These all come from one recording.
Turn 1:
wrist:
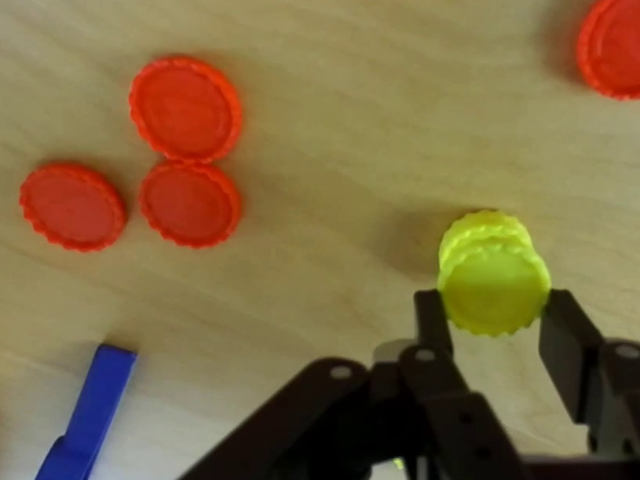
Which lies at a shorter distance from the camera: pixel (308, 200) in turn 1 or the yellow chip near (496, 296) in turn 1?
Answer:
yellow chip near (496, 296) in turn 1
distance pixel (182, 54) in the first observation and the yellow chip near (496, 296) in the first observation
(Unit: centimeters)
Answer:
11.3
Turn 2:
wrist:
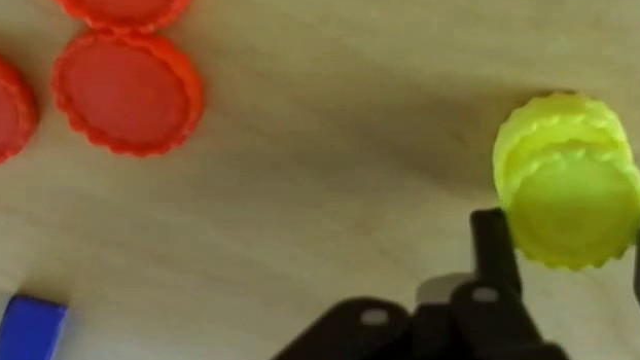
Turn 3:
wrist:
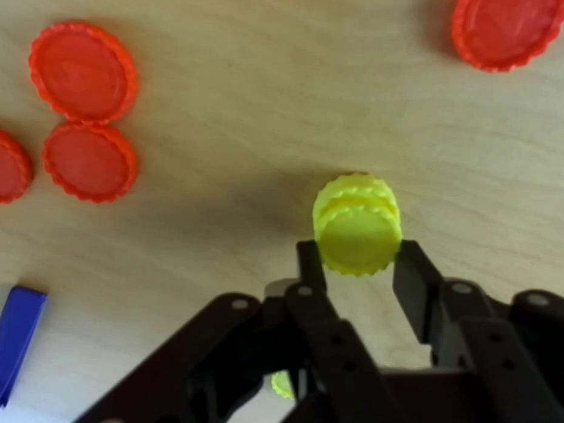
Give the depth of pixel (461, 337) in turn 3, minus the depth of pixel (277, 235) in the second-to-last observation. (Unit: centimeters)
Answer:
-10.7
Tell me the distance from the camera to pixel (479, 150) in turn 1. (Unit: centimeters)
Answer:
17.8
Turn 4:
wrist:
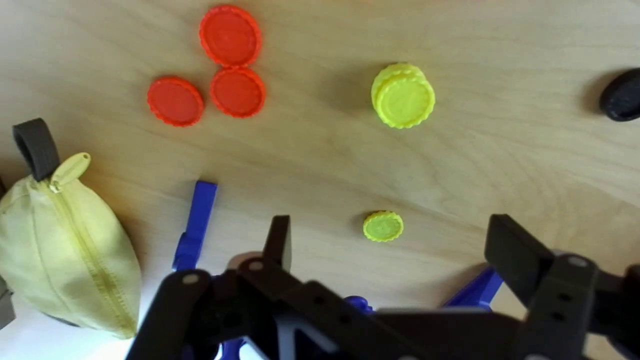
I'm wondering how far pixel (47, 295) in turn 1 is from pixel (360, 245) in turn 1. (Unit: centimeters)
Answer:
12.2
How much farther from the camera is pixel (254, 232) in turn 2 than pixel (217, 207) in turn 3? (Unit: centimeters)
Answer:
3.1
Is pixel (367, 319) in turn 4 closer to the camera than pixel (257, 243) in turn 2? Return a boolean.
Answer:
True
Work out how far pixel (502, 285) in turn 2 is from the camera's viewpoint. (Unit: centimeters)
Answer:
12.7
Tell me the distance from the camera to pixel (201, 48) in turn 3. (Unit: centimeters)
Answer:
14.1
